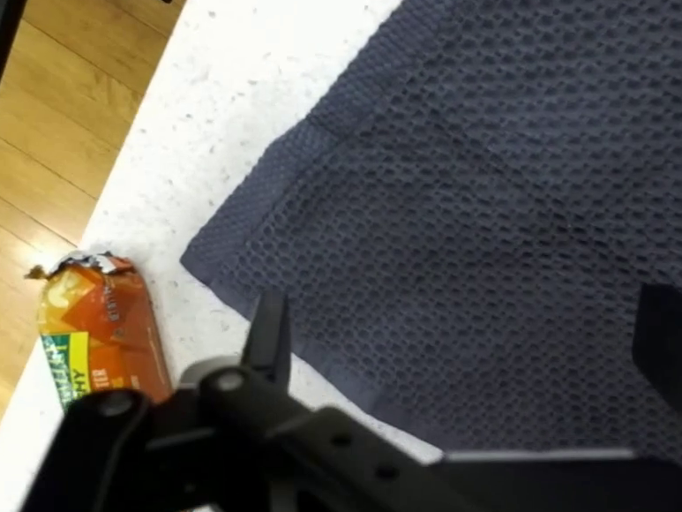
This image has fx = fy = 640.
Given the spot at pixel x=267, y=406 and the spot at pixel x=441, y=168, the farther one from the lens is the spot at pixel x=441, y=168.
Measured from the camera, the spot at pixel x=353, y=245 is 23.4 cm away.
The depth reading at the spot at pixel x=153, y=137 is 24.2 cm.
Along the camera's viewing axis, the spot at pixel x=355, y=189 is 22.5 cm out.
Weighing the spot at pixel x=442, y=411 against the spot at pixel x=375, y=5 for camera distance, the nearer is the spot at pixel x=375, y=5.
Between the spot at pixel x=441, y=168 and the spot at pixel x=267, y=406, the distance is 13.5 cm.
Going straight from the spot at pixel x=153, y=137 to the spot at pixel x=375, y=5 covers 9.6 cm.
